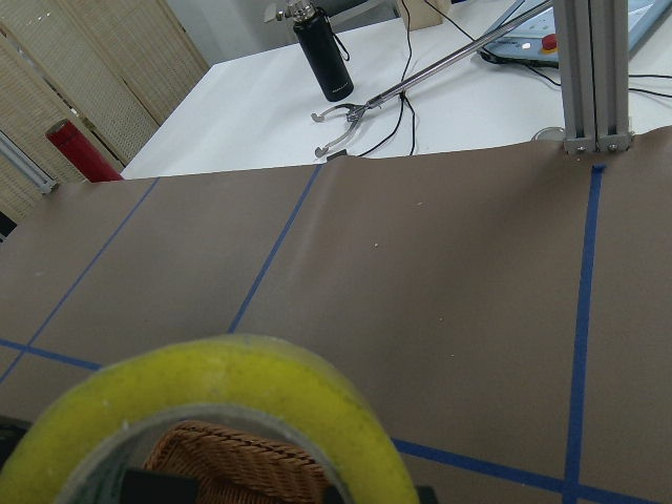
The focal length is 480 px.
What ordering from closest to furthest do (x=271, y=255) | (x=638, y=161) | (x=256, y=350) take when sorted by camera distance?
(x=256, y=350)
(x=638, y=161)
(x=271, y=255)

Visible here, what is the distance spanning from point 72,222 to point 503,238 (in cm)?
89.4

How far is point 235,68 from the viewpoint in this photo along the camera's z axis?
59.86 inches

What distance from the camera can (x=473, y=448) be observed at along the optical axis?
1.332ft

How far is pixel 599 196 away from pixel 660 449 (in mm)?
266

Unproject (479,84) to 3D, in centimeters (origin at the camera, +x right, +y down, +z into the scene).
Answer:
(27.3, -31.7, 92.5)

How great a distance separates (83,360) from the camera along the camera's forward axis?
70.1cm

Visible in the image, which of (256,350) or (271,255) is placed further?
(271,255)

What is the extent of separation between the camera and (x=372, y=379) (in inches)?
19.20

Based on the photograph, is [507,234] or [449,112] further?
[449,112]

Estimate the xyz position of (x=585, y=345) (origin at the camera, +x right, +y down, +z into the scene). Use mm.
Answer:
(218, 84, 423)

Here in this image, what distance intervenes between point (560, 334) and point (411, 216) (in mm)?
239

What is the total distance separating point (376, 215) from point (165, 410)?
1.782 ft

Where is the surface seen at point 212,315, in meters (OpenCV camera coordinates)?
(-0.166, 0.087, 0.649)

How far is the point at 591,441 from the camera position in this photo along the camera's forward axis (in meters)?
0.37

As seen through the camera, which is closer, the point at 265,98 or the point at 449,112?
the point at 449,112

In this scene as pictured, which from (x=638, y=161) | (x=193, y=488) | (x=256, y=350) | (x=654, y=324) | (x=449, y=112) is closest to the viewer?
(x=256, y=350)

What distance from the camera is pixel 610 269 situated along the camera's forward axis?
46.0 cm

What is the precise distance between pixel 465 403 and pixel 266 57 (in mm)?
1317

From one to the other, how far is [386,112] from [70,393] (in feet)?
3.10

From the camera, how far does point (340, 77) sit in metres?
1.09

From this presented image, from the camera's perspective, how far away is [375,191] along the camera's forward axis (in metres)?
0.68

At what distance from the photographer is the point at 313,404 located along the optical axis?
0.12m
